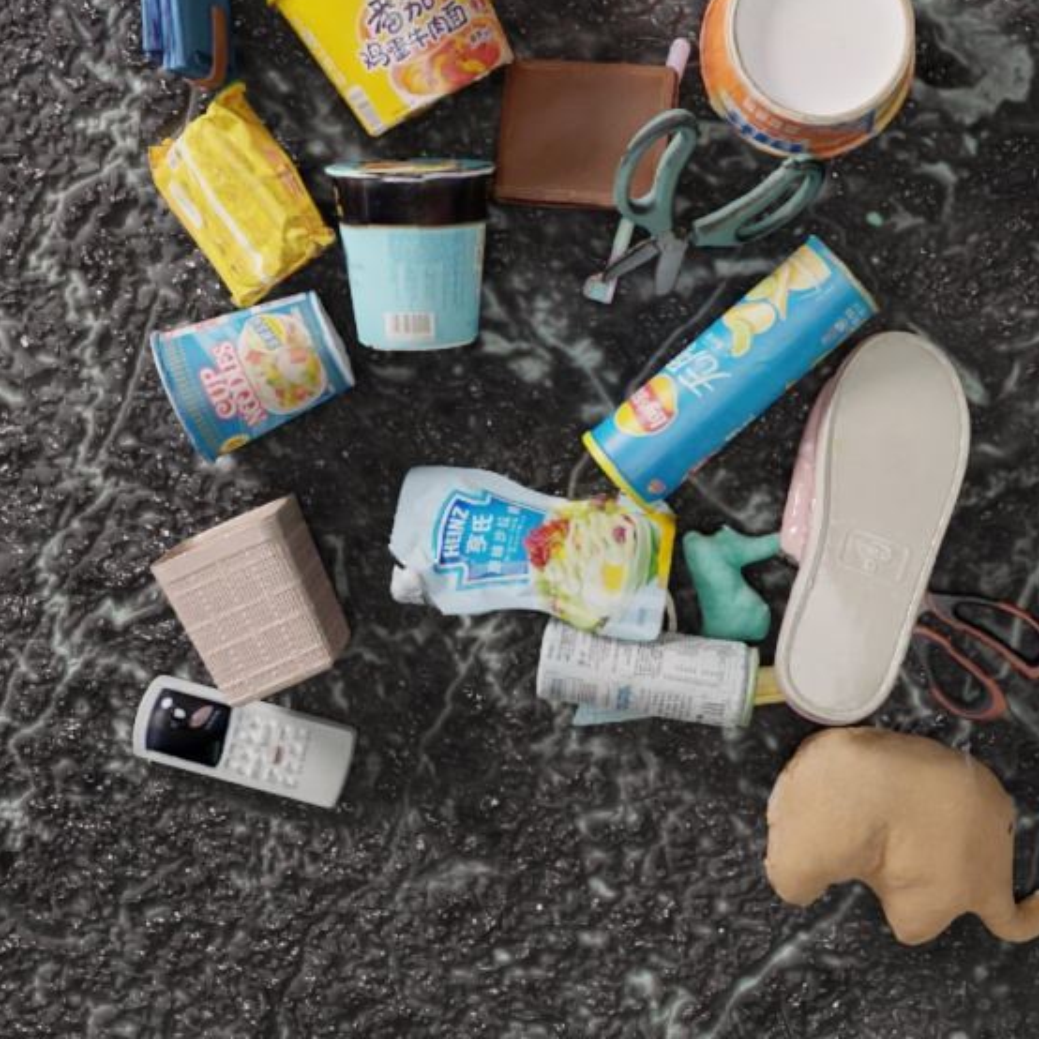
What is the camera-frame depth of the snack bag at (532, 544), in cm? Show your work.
Edge pixels: (391, 530), (671, 569)
Actual span across the line of sight ~ 19.2 cm
Apparent span = sqrt((671 - 391)**2 + (569 - 530)**2) = 283 px
Focal length ~ 1720 px
Depth = focal length * actual span / apparent span = 1720 * 19.2 / 283 = 116.7 cm
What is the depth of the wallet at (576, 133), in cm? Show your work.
Edge pixels: (502, 105), (676, 105)
Actual span across the line of sight ~ 11.8 cm
Apparent span = 676 - 502 = 174 px
Depth = focal length * actual span / apparent span = 1720 * 11.8 / 174 = 116.6 cm
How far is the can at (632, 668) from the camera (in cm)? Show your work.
Edge pixels: (538, 661), (755, 686)
Actual span across the line of sight ~ 14.8 cm
Apparent span = sqrt((755 - 538)**2 + (686 - 661)**2) = 218 px
Depth = focal length * actual span / apparent span = 1720 * 14.8 / 218 = 116.8 cm
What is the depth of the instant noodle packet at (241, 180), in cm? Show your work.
Edge pixels: (190, 121), (292, 274)
Actual span across the line of sight ~ 12.3 cm
Apparent span = sqrt((292 - 190)**2 + (274 - 121)**2) = 184 px
Depth = focal length * actual span / apparent span = 1720 * 12.3 / 184 = 115.0 cm
